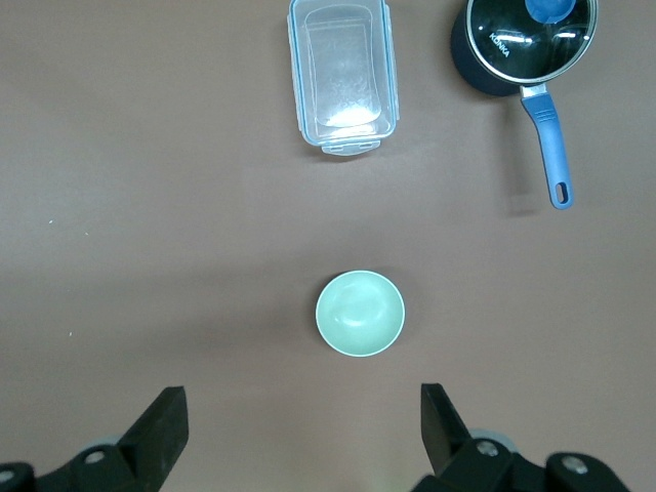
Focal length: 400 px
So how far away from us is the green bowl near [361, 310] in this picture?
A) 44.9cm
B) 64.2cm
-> B
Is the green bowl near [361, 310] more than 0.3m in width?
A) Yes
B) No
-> B
